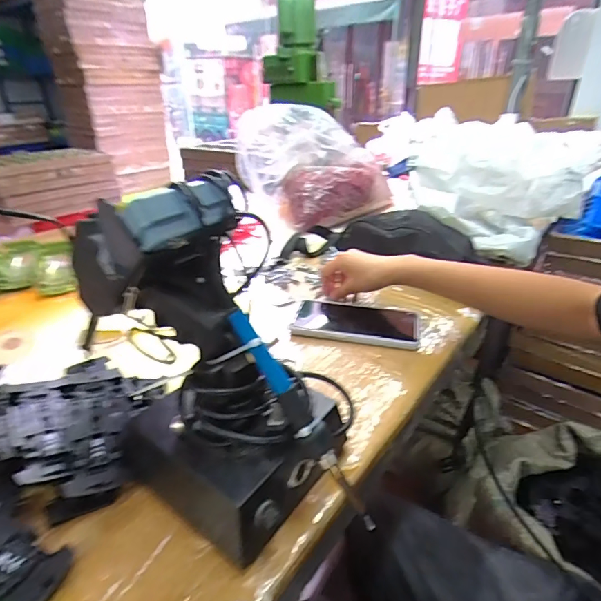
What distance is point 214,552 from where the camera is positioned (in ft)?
0.93

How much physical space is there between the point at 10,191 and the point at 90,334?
6.933 ft

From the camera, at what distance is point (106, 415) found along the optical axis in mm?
351

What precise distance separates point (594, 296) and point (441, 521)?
362mm

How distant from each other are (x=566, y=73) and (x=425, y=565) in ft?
5.60

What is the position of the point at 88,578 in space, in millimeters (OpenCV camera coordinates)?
(-139, 182, 268)

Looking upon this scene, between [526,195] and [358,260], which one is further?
[526,195]

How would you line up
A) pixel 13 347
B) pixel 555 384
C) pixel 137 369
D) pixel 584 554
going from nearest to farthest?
pixel 137 369
pixel 13 347
pixel 584 554
pixel 555 384

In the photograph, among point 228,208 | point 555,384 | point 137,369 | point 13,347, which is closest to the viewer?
point 228,208

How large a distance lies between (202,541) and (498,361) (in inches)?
42.31

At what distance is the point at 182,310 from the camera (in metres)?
0.30

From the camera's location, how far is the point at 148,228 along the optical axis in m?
0.25

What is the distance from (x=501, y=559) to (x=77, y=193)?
2446mm

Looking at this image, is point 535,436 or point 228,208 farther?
point 535,436

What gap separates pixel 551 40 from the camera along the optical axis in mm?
1495

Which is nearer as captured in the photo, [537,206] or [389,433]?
[389,433]

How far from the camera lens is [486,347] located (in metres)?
1.16

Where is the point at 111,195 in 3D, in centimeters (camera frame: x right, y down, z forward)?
(-113.2, -63.1, 245.0)

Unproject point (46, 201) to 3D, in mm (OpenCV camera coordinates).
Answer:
(-1360, -531, 2191)

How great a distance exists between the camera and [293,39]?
41.46 inches

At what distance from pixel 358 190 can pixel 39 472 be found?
752 millimetres

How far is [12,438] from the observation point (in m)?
0.33

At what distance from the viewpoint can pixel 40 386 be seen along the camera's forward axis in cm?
38.9
